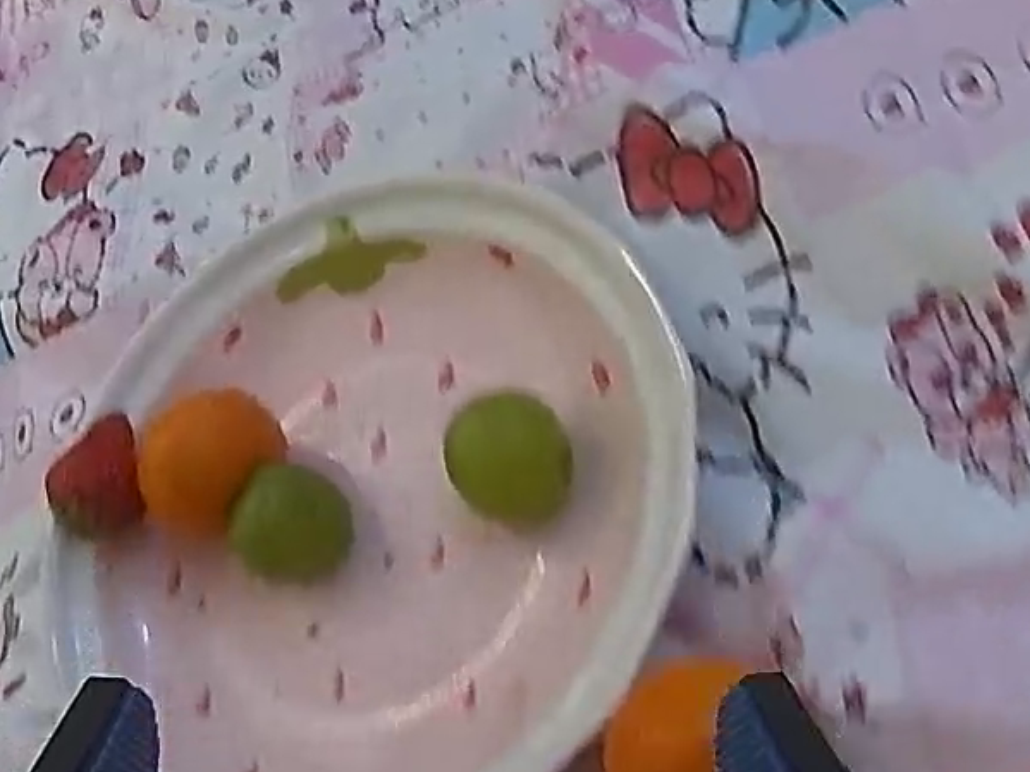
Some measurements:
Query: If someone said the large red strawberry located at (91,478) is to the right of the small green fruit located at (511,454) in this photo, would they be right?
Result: No
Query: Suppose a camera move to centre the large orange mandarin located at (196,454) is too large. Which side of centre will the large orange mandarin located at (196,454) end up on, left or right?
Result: Right
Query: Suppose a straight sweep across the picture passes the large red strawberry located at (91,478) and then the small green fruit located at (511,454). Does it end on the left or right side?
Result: Right
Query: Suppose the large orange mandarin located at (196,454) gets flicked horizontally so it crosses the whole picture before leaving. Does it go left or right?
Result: Right
